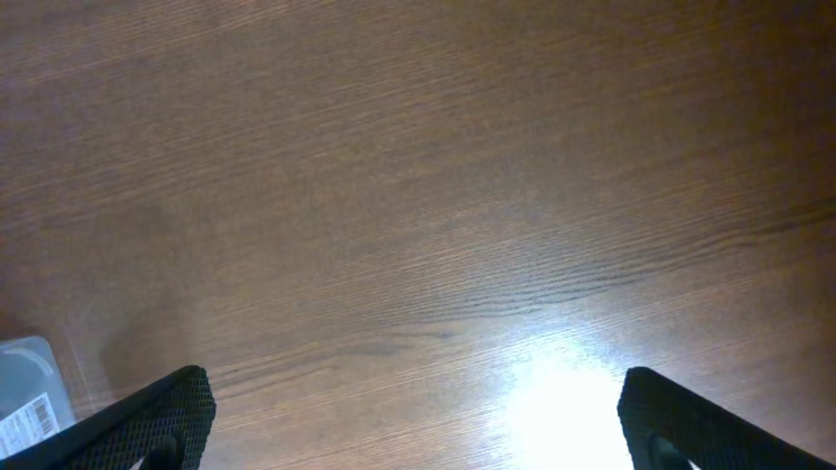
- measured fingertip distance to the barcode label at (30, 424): 14 inches
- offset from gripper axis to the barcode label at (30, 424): 11 inches to the left, 7 inches down
